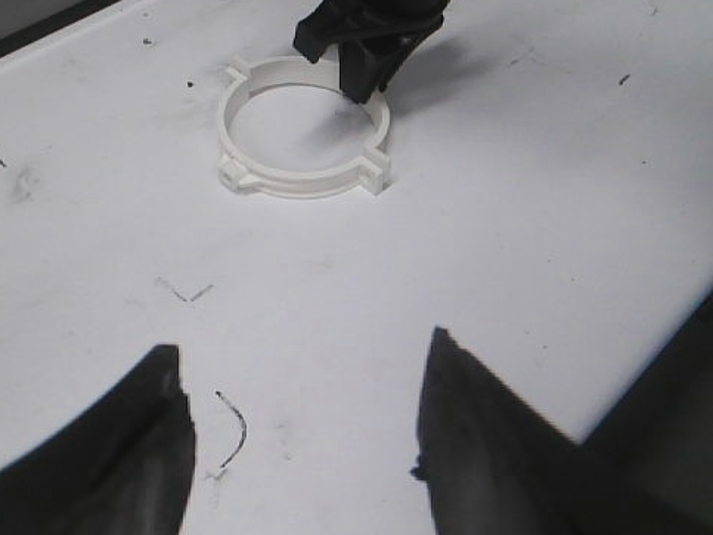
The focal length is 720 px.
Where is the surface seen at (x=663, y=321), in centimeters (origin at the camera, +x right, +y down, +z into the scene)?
(17.8, 3.1, 43.9)

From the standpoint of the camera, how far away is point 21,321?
1.353 feet

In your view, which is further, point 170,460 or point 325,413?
point 325,413

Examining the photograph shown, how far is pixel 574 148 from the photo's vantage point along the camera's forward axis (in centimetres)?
51.9

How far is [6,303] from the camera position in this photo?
1.373 ft

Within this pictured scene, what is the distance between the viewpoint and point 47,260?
1.435ft

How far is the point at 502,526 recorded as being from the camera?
0.09 m

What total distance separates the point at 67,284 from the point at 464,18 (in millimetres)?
383

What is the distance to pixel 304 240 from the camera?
1.504 ft

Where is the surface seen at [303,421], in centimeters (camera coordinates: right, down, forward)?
(-2.8, 8.2, 38.9)

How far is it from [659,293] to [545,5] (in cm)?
29.1

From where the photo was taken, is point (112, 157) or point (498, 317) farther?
point (112, 157)

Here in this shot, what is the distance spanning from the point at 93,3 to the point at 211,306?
32.0cm

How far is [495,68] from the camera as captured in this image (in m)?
0.57

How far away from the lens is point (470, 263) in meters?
0.46

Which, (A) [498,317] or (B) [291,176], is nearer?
(A) [498,317]

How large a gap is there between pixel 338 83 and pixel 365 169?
0.10 metres
